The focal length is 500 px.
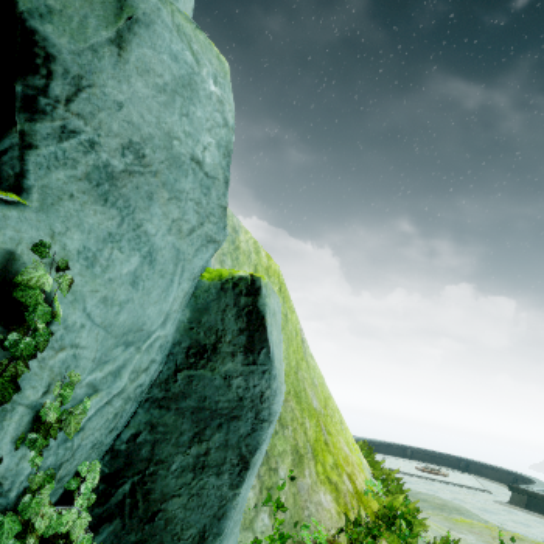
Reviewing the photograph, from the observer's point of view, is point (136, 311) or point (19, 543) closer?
point (19, 543)

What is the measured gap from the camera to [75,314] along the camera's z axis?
10.6ft

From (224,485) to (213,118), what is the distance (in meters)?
2.96

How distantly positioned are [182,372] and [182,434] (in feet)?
1.65

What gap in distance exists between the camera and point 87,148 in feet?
11.3

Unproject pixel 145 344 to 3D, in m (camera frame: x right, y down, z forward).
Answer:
(-0.91, 0.56, 3.81)

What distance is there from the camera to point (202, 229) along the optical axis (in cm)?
429

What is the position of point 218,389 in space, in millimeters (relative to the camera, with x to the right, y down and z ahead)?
(-433, 1012, 4200)

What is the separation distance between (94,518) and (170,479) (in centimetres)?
58

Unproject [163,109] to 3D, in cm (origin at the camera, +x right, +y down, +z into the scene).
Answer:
(-72, -110, 385)

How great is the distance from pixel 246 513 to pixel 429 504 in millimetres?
11361

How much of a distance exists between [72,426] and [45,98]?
1954 mm

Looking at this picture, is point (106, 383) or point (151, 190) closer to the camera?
point (106, 383)

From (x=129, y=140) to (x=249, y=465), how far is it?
2.65 meters

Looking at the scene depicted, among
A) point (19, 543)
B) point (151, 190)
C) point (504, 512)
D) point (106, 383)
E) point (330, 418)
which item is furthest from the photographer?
point (504, 512)

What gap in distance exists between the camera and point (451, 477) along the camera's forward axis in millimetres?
24761

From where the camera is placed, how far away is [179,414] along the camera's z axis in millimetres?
4035

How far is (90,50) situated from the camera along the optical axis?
3469mm

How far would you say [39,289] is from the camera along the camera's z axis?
9.76 ft

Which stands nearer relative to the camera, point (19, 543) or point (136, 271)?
point (19, 543)

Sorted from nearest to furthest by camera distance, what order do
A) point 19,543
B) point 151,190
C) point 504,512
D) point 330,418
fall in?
point 19,543 → point 151,190 → point 330,418 → point 504,512

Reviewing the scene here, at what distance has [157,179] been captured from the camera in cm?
381

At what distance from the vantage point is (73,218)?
3331 millimetres
